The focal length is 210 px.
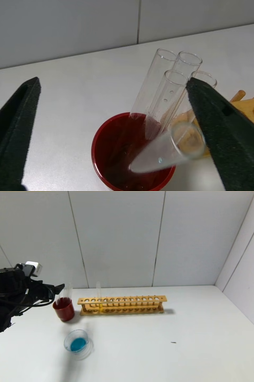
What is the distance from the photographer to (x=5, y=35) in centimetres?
31.5

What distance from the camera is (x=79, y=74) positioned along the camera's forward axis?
1.200ft

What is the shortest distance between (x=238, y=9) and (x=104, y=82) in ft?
0.855

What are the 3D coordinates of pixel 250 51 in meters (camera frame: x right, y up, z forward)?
(0.206, 0.075, 0.386)

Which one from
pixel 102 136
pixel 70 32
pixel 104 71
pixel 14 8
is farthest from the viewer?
pixel 104 71

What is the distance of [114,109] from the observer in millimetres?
330

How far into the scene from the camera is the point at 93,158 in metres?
0.205

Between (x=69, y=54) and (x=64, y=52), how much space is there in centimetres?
1.1

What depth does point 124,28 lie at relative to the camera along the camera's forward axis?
14.23 inches

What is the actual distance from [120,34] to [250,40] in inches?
8.94

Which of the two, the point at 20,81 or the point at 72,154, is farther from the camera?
the point at 20,81

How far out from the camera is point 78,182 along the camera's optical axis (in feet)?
0.906

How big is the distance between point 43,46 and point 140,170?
258mm

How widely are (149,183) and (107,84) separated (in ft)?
0.569

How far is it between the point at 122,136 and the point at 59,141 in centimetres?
11.0

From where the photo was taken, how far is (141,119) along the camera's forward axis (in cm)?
22.6

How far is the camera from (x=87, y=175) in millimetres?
281

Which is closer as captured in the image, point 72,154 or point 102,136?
point 102,136

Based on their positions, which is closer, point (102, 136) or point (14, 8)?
point (102, 136)

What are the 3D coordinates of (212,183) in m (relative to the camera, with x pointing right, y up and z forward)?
(0.106, -0.109, 0.281)

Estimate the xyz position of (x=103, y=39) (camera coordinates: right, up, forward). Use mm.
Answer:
(-42, 100, 373)

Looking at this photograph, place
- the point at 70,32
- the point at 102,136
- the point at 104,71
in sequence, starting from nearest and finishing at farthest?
1. the point at 102,136
2. the point at 70,32
3. the point at 104,71

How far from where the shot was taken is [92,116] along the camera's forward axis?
1.064 feet
